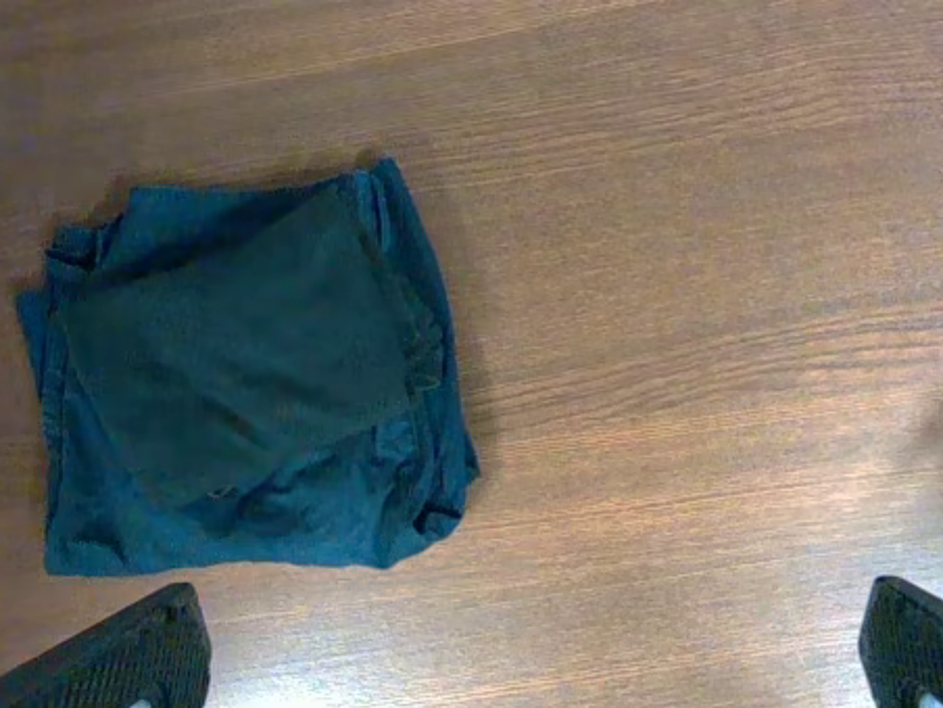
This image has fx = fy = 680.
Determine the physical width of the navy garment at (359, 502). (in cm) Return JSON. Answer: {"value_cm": 28.3}
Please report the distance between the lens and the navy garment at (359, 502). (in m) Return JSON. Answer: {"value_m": 0.425}
